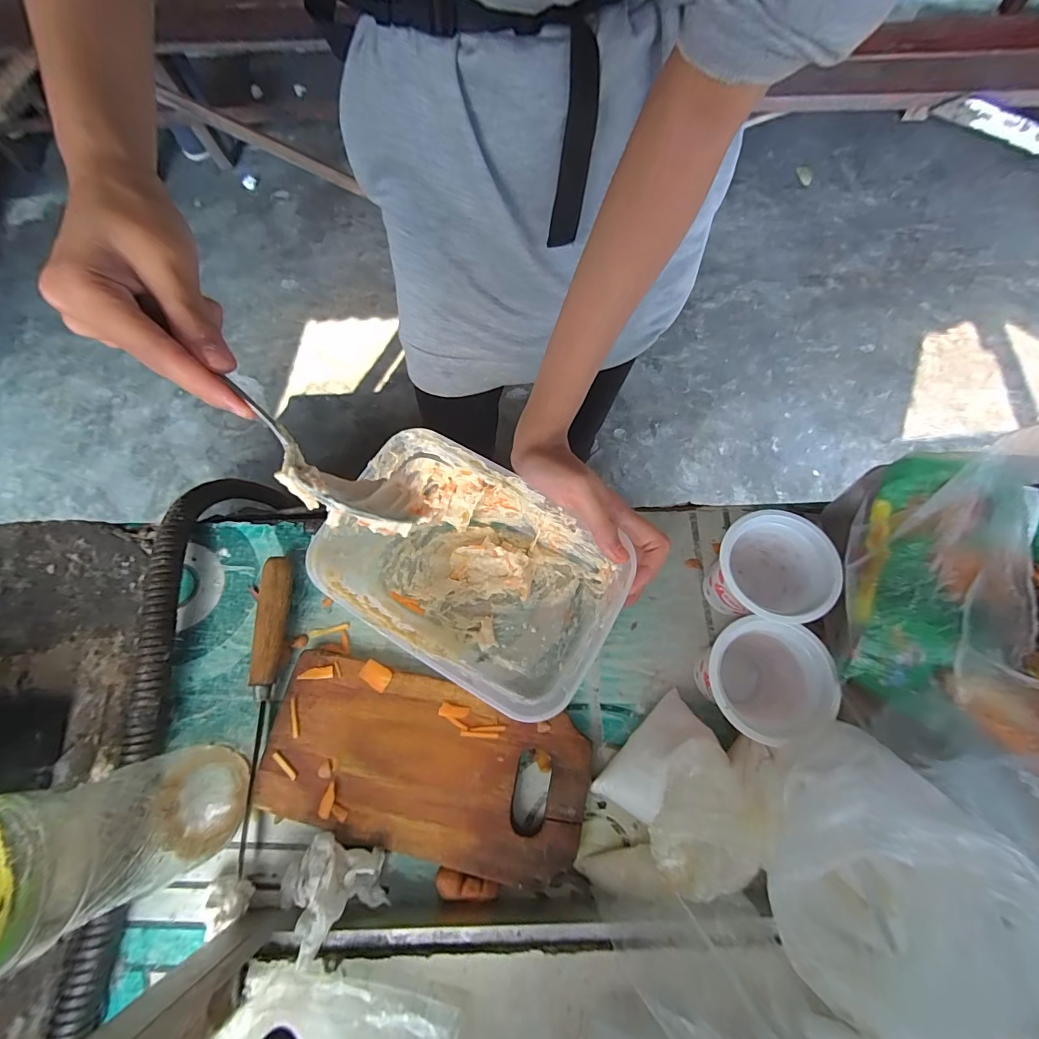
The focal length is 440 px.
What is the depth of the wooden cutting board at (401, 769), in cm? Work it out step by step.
Edge pixels: (272, 722), (585, 810)
Real span parallel to the image plane ≈ 23.2 cm
Apparent span = √((585 − 272)² + (810 − 722)²) = 325 px
Depth = focal length × real span / apparent span = 440 × 23.2 / 325 = 31.4 cm
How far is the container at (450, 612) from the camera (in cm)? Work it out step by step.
Edge pixels: (326, 520), (579, 686)
Real span parallel to the image plane ≈ 22.3 cm
Apparent span = √((579 − 326)² + (686 − 520)²) = 303 px
Depth = focal length × real span / apparent span = 440 × 22.3 / 303 = 32.4 cm
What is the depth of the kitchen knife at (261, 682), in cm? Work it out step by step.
Edge pixels: (271, 558), (243, 876)
Real span parallel to the image plane ≈ 23.8 cm
Apparent span = √((271 − 243)² + (876 − 558)²) = 319 px
Depth = focal length × real span / apparent span = 440 × 23.8 / 319 = 32.8 cm
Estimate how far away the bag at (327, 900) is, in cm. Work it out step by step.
Edge pixels: (315, 836), (315, 958)
Real span parallel to the image plane ≈ 7.7 cm
Apparent span = 958 − 836 = 122 px
Depth = focal length × real span / apparent span = 440 × 7.7 / 122 = 27.8 cm
